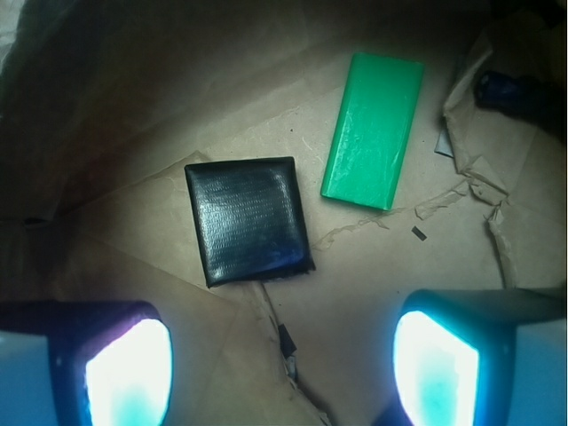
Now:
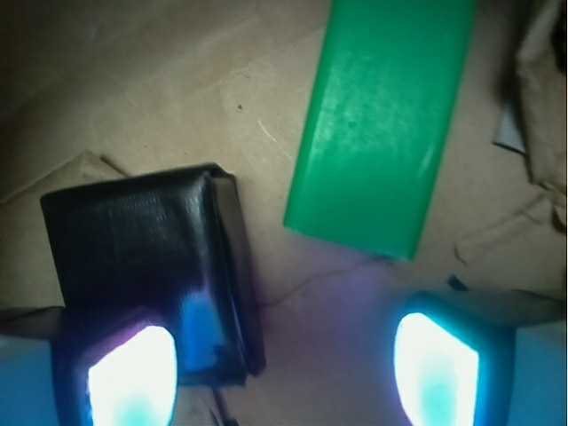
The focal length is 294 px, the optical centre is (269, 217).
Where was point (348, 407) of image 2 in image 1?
[357, 307]
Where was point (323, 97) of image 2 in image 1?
[342, 126]
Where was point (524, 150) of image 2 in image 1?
[452, 155]
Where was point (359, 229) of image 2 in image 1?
[362, 194]
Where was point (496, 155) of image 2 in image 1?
[437, 158]
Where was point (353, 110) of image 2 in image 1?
[358, 133]
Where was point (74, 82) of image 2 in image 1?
[188, 111]
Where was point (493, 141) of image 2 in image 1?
[434, 151]
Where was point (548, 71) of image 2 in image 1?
[466, 110]
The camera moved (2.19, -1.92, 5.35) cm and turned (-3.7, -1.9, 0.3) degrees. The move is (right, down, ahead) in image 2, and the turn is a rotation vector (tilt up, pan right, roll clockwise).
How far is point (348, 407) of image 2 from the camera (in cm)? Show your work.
In image 1: (357, 307)
Lens distortion: too large to triangulate
Depth ≈ 7.4 cm
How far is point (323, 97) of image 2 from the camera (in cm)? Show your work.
In image 1: (342, 126)
Lens distortion: small
With the camera's turn undone = (342, 126) rotated by (3.7, 1.9, -0.3) degrees = (354, 103)
Shift in x = 354 − 323 = 31 px
Pixels from centre = 354 − 269 = 85 px
Depth = (focal length × move right − pixels from centre × move ahead) ÷ shift = (294 × 2.19 − 85 × 5.35) ÷ 31 = (643.86 − 454.75) ÷ 31 = 189.11 ÷ 31 = 6.1 cm
